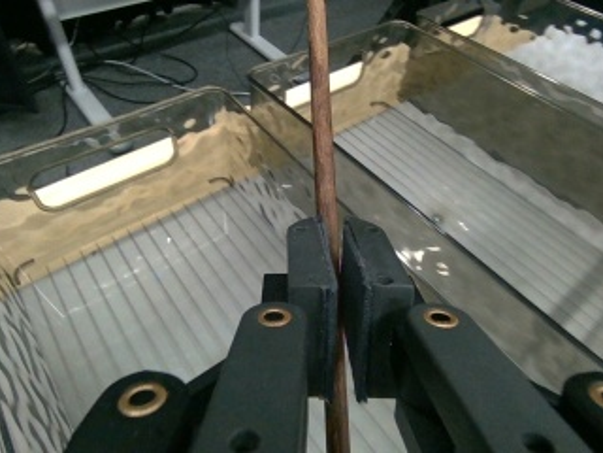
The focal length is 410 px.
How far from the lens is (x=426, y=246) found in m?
0.197

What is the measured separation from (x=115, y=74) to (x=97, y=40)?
0.237m

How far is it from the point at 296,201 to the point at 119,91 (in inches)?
57.93

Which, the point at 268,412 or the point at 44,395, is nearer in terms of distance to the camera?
the point at 268,412

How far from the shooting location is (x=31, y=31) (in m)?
1.549

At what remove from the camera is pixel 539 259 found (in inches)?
11.06

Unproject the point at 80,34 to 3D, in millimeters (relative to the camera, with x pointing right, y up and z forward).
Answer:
(-882, 762, 1603)

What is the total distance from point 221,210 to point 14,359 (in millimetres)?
148

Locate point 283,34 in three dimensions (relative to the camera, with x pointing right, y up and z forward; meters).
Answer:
(-0.080, 0.846, 1.803)

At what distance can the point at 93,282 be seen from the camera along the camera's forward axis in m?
0.241

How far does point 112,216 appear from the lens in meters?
0.258

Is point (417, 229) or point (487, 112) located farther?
point (487, 112)

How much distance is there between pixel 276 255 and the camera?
0.262m

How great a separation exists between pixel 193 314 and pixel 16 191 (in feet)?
0.374

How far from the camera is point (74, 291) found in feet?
0.776

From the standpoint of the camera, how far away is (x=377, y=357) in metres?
0.080

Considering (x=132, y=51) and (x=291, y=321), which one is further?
(x=132, y=51)

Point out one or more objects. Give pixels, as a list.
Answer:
- stick (321, 114)
